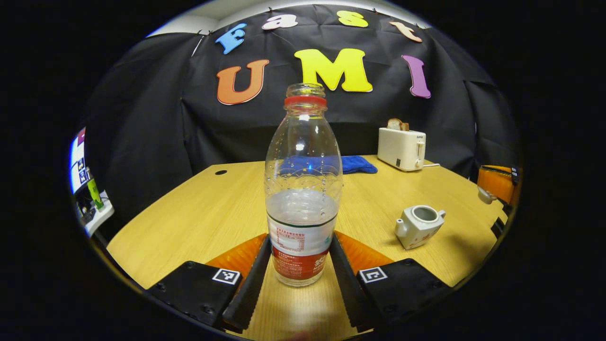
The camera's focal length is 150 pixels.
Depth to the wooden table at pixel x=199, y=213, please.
Roughly 291 mm.
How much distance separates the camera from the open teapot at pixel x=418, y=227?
Roughly 143 mm.
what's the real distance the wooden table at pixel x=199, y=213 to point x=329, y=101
Roughly 665 mm.
